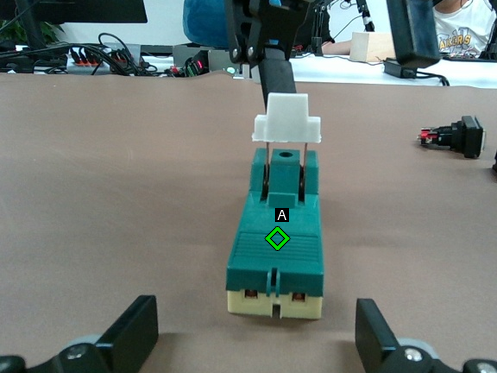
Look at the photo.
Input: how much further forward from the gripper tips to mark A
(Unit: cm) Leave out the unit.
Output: 0.6
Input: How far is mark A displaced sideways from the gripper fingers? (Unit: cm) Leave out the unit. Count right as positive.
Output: 1.0
